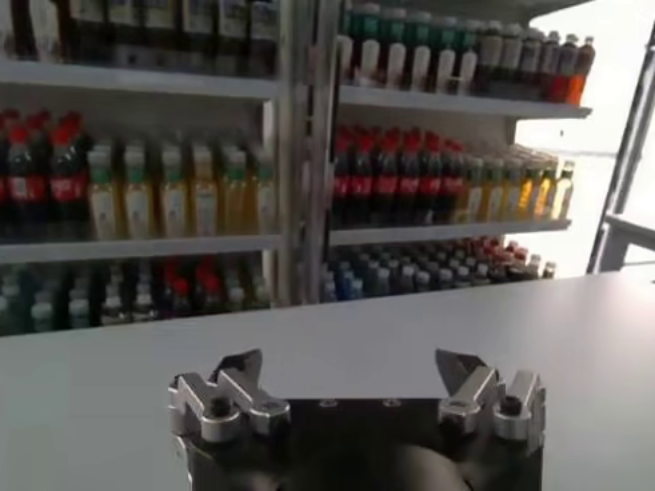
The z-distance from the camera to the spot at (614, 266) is 134.4 cm.
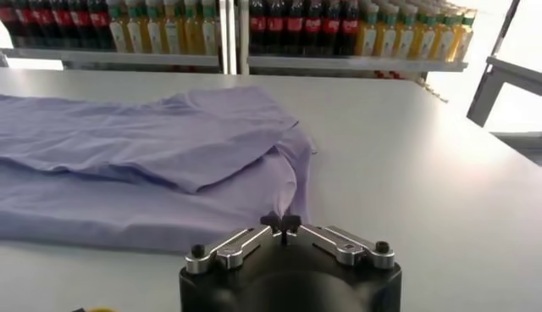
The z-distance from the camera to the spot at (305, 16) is 106.6 cm.
